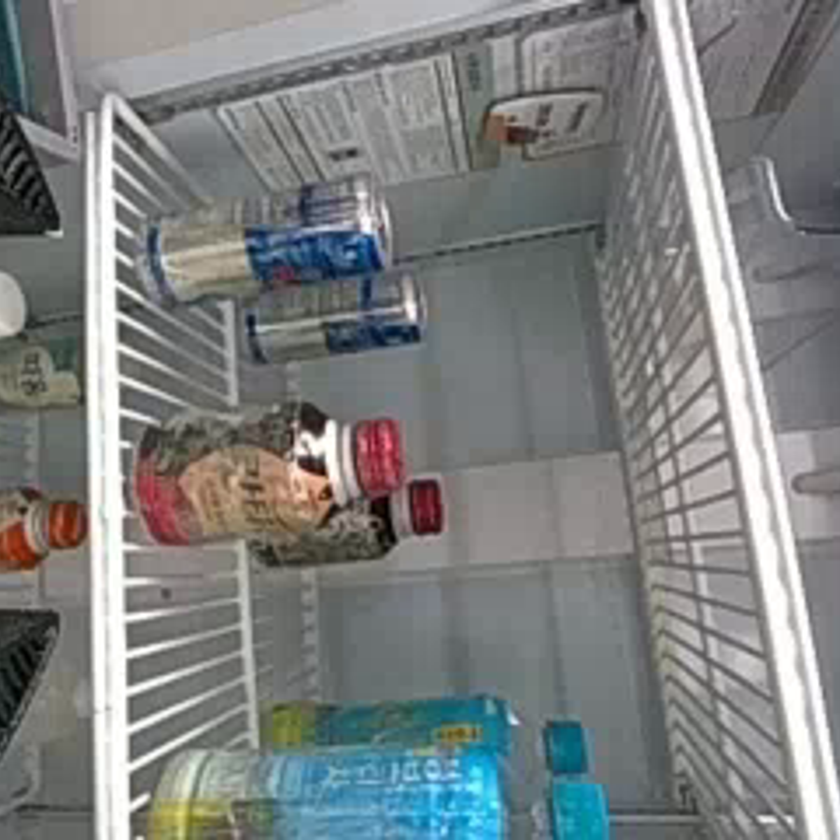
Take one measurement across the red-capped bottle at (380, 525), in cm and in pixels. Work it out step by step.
Physical size ≈ 12.4 cm
Opposite edges: (270, 566), (441, 503)
Size in pixels = √((441 − 270)² + (566 − 503)²) = 182 px
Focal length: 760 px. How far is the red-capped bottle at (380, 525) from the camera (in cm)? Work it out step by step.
Distance from the camera = focal length × physical size ÷ size in pixels = 760 × 12.4 ÷ 182 = 51.8 cm
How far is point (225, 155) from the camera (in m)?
0.498
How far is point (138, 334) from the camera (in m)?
0.426
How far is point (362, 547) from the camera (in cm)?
50.4
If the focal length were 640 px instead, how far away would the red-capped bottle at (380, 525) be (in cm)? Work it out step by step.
Distance from the camera = focal length × physical size ÷ size in pixels = 640 × 12.4 ÷ 182 = 43.6 cm
